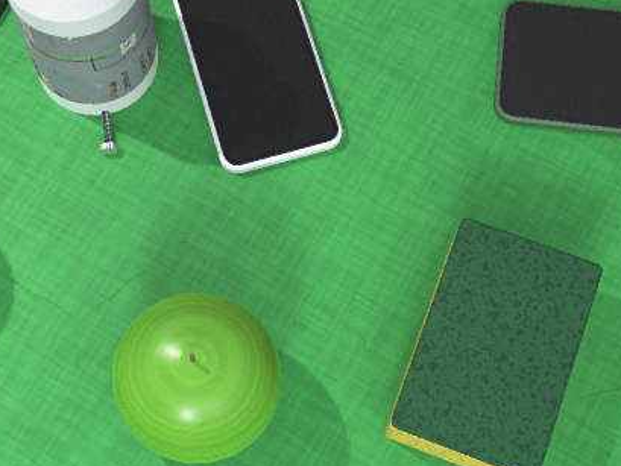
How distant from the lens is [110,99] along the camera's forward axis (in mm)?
698

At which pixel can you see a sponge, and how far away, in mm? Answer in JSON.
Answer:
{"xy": [495, 352], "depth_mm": 641}

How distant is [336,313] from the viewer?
0.683 meters

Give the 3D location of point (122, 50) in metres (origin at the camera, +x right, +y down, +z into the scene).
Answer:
(-0.097, -0.094, 0.655)

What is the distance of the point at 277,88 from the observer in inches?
28.09

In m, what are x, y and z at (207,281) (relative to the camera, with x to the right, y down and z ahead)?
(-0.055, 0.026, 0.686)

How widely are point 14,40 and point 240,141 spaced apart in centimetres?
14.7

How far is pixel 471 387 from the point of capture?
0.635m

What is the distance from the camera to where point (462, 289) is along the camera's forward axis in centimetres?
65.1

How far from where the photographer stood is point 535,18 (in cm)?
73.2

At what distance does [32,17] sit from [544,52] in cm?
28.8

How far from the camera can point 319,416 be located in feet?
2.185

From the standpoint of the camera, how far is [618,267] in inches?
27.42
